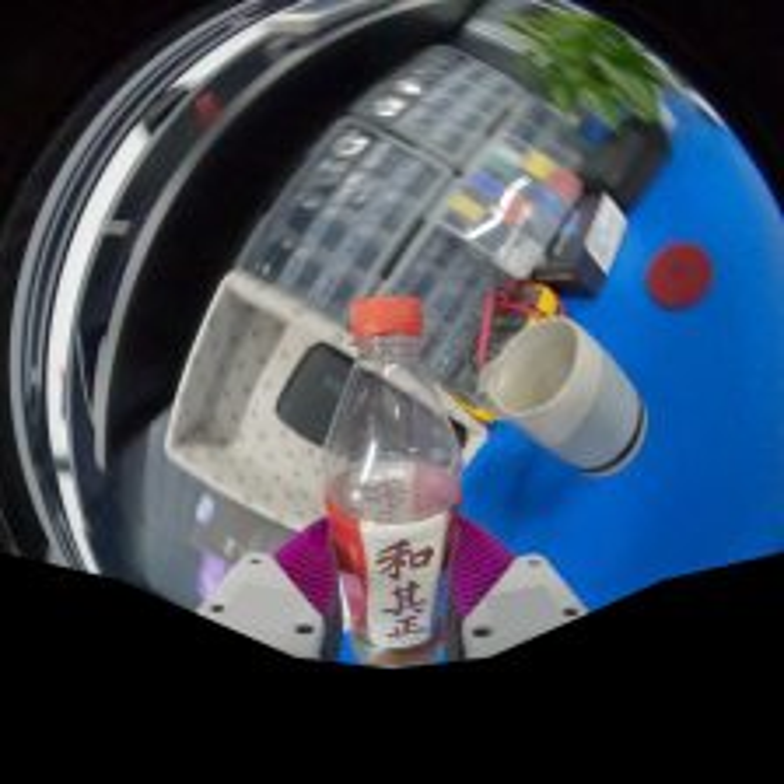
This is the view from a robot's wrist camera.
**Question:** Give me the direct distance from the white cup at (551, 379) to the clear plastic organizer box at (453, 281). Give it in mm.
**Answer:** 228 millimeters

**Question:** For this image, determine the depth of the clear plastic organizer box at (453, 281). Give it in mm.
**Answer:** 381 millimeters

